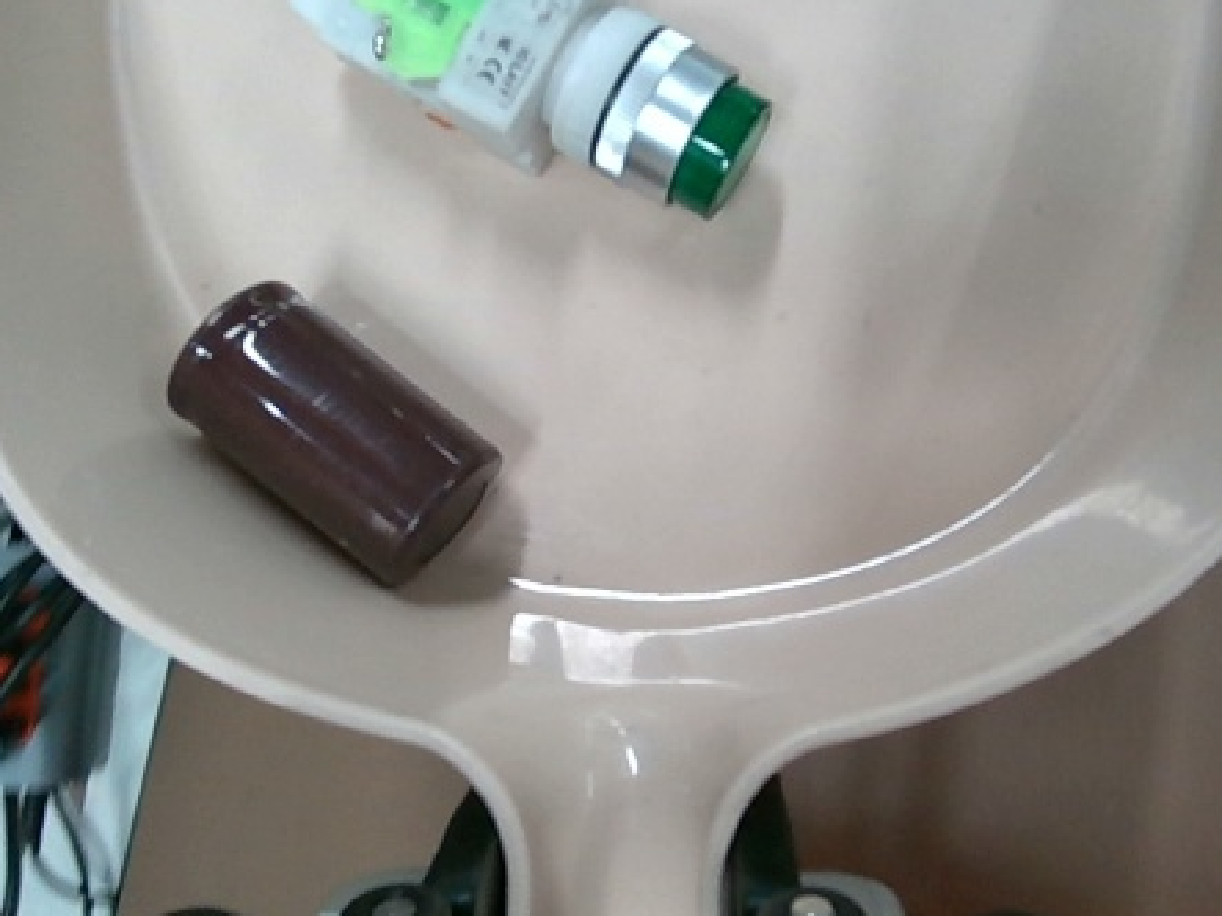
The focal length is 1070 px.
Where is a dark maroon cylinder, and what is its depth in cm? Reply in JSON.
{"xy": [288, 395], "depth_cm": 18.6}
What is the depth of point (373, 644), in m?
0.168
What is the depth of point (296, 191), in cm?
20.7
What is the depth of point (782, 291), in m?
0.200
